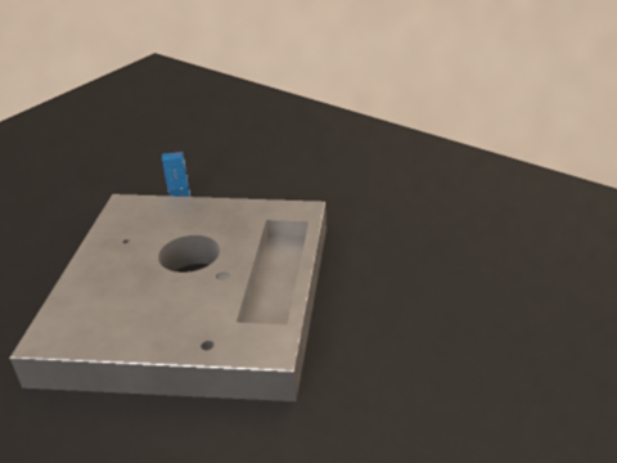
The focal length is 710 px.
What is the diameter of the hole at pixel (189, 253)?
5.2 cm
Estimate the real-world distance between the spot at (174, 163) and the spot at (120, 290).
16.9 cm
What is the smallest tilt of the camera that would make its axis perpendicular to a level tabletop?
54 deg
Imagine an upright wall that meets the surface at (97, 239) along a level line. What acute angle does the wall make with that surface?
90 deg
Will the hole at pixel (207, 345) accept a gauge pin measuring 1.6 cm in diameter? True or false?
False
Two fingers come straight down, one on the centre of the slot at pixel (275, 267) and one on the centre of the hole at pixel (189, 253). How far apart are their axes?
7.9 cm
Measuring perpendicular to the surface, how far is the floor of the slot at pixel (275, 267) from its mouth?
1.8 cm
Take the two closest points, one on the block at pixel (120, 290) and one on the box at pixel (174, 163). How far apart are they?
2.8 cm
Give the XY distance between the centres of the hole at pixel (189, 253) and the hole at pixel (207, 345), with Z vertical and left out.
11.5 cm
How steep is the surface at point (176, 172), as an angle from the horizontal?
90 deg
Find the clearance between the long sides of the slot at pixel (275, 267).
3.9 cm
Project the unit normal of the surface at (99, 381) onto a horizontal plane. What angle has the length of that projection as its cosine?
0 deg
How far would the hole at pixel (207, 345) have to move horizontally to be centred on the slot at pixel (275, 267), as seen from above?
9.9 cm
